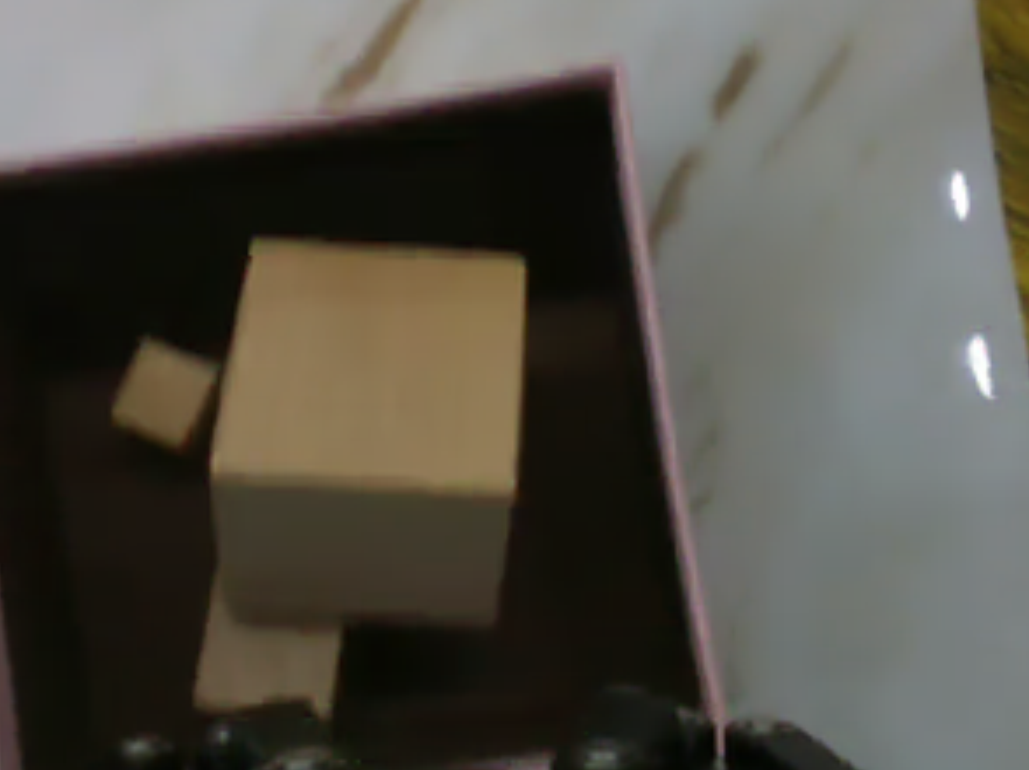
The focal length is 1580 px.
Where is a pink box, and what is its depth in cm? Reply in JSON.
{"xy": [656, 421], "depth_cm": 33.5}
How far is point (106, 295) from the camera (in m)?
0.38
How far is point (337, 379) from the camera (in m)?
0.32
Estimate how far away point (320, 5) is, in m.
0.39
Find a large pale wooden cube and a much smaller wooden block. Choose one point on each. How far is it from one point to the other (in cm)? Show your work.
Large pale wooden cube: pixel (369, 428), depth ≈ 31.0 cm
Much smaller wooden block: pixel (166, 390), depth ≈ 36.3 cm
Offset in the image plane ≈ 5.1 cm
Depth offset = 36.3 − 31.0 = 5.3 cm
Distance = √(offset in the image plane² + depth offset²) = √(5.1² + 5.3²) = 7.4 cm
